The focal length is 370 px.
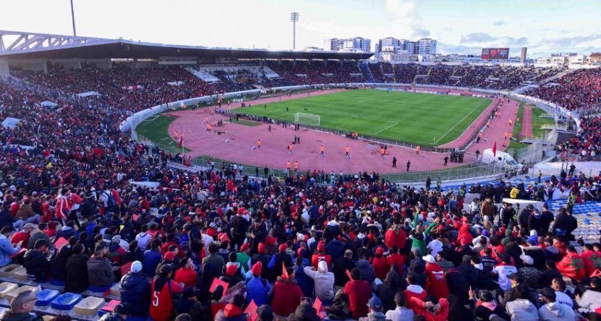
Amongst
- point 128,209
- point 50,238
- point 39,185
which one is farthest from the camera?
point 39,185

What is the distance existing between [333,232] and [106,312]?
5.26 meters

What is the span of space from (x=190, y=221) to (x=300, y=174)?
19.5 m

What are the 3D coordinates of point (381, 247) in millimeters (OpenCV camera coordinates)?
(1692, 1811, 7766)

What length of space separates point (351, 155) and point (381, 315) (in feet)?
102

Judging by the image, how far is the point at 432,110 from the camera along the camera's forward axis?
2327 inches

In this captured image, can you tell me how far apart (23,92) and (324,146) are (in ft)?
103

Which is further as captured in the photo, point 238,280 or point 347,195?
point 347,195

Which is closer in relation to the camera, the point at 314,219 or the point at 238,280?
the point at 238,280

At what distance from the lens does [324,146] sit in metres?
38.7

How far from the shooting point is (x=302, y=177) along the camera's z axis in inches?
1029

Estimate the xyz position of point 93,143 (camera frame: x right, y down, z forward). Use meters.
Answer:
(-15.62, -1.32, 28.00)

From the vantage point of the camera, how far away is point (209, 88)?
7088 cm

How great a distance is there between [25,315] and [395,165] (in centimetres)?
3017

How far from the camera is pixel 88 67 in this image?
193 ft

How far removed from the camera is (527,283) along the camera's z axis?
6.83 metres

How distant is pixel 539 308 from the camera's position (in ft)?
18.7

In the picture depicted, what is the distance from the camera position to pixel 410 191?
63.8ft

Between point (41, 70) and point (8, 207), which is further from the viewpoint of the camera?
point (41, 70)

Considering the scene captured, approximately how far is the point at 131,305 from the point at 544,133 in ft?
161

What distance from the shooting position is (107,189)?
14695mm

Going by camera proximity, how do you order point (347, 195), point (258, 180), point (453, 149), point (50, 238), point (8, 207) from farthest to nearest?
point (453, 149), point (258, 180), point (347, 195), point (8, 207), point (50, 238)

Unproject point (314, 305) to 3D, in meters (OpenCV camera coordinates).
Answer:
(0.24, 2.52, 6.49)
